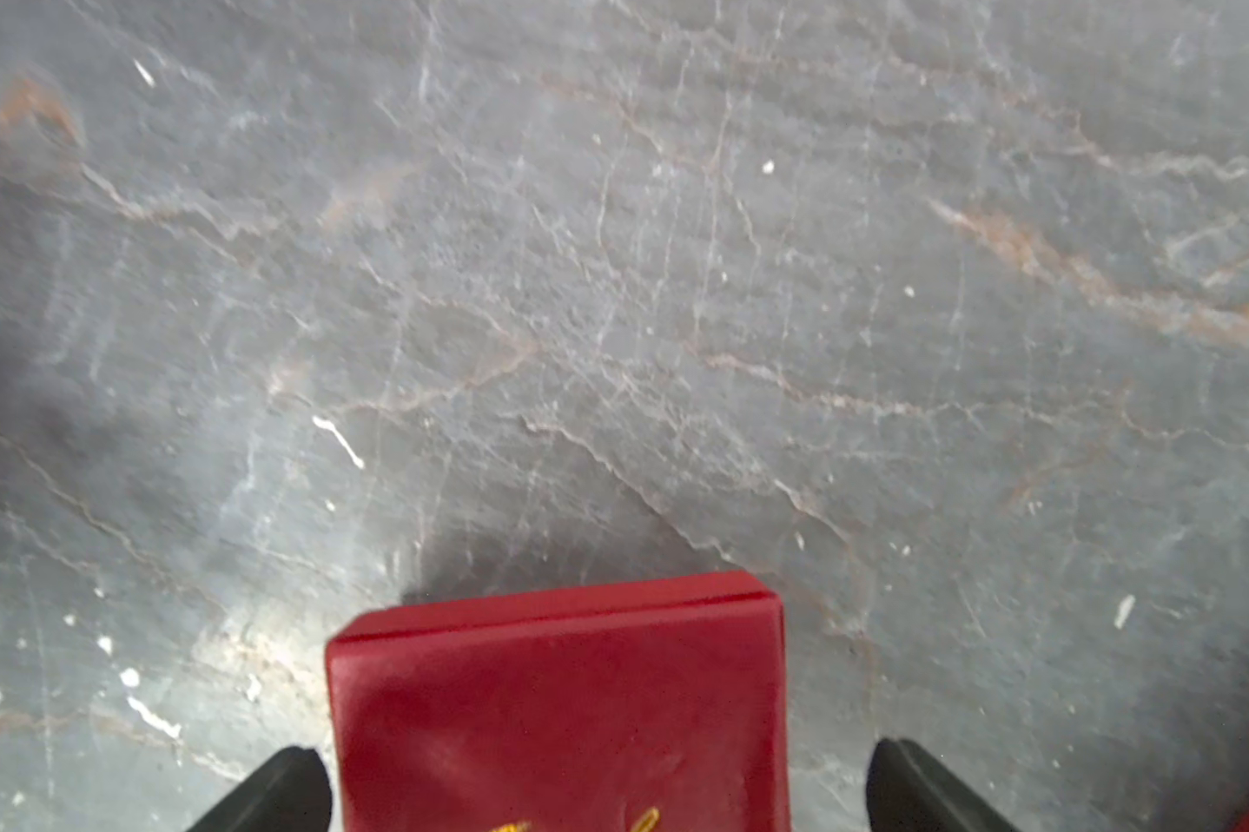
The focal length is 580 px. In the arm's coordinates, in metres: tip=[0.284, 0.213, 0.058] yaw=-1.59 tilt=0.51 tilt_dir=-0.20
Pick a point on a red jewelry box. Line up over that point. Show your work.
Red jewelry box: at (565, 729)
Where the gripper would land: (595, 744)
Error right in the picture ≈ -0.005 m
Error up in the picture ≈ 0.003 m
Picture right, in the arm's axes = (cos(yaw), sin(yaw)) = (cos(-1.59), sin(-1.59)) = (-0.019, -1.000)
Picture up, in the arm's axes = (-sin(yaw), cos(yaw)) = (1.000, -0.019)
Move = error right × picture right + error up × picture up = -0.005 × (-0.019, -1.000) + 0.003 × (1.000, -0.019) = (0.003, 0.005) m
Goal = tip + move = (0.284, 0.213) + (0.003, 0.005) = (0.287, 0.218) m
Distance to move = √(0.003² + 0.005²) = 0.006 m
Already lined up (within 0.02 m)? 0.006 < 0.02, so yes
